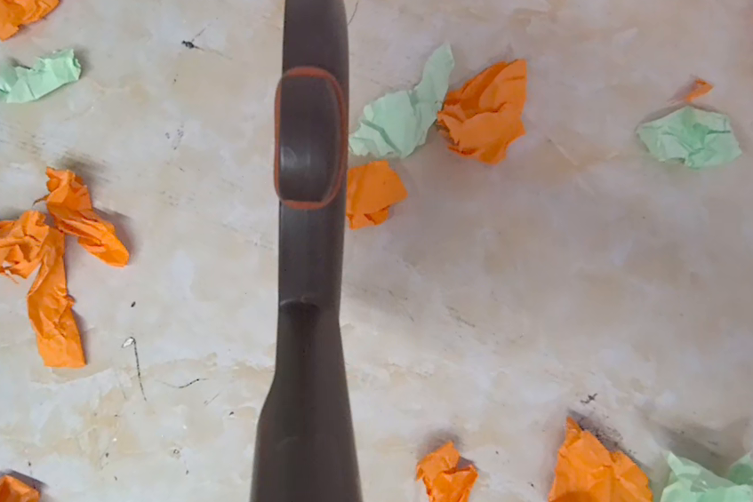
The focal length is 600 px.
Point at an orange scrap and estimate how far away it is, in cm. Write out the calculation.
Location: (602, 490)
Opposite edges: (555, 469), (651, 493)
Size in pixels = √((651 − 555)² + (493 − 469)²) = 99 px
True size ≈ 5.4 cm
Distance from the camera = focal length × true size ÷ size in pixels = 600 × 5.4 ÷ 99 = 32.7 cm
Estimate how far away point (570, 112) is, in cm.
37.1
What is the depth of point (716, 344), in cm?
34.4
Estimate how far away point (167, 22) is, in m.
0.38
